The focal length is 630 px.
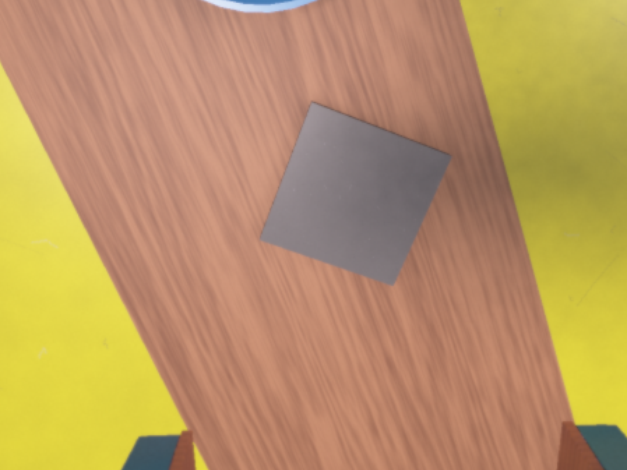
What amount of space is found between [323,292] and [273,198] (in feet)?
0.192

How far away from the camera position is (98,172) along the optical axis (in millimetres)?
312

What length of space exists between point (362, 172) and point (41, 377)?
209 millimetres

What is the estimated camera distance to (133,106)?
0.992 ft

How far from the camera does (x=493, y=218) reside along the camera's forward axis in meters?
0.327

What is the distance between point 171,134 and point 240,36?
5.8 cm

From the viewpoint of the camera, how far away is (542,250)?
0.334 meters

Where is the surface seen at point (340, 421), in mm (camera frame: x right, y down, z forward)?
(15, 108, 365)

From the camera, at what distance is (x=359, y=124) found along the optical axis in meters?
0.302

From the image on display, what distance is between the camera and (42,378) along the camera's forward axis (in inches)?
13.78

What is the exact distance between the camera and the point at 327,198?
31.3cm

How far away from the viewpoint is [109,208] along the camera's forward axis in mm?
319

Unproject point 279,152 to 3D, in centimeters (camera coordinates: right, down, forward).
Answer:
(-1.7, -4.1, 31.2)

